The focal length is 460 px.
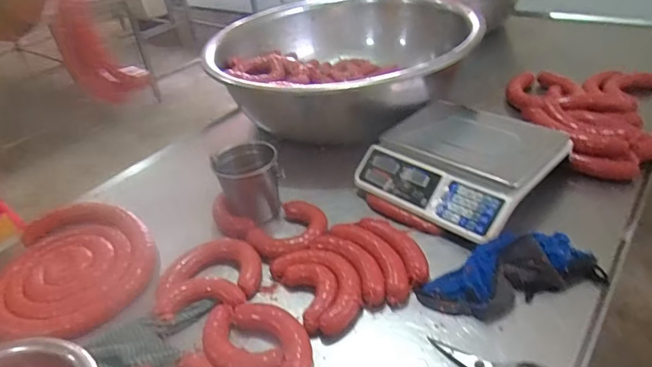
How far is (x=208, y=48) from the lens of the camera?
1.242 metres

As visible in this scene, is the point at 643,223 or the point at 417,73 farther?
the point at 643,223

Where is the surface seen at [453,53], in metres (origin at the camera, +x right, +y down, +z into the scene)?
(0.281, -0.286, 1.023)

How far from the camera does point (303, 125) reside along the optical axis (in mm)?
1166

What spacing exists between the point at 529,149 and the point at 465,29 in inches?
19.41

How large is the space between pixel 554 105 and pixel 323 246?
0.640m

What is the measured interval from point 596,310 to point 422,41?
87.4 cm

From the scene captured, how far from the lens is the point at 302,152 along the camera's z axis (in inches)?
46.54

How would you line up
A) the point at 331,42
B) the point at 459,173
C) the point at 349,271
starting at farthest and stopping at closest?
the point at 331,42 → the point at 459,173 → the point at 349,271

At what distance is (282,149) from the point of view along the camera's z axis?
1190 mm

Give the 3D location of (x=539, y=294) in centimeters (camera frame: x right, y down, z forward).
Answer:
(33.3, 17.2, 72.3)

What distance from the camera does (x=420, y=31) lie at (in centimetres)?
130.4

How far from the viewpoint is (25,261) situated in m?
0.909

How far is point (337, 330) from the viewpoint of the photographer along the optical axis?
71.5 centimetres

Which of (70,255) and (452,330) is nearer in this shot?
(452,330)

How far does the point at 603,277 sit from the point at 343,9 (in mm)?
1010

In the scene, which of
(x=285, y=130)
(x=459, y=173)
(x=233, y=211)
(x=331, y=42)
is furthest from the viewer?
(x=331, y=42)

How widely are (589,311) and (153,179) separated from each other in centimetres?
98.5

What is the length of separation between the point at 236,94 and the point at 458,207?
2.125 feet

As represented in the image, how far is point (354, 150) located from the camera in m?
1.133

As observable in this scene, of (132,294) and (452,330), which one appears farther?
(132,294)

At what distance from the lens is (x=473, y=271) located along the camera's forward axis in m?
0.764

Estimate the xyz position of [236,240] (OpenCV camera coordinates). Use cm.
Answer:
(-17.0, 10.9, 88.0)
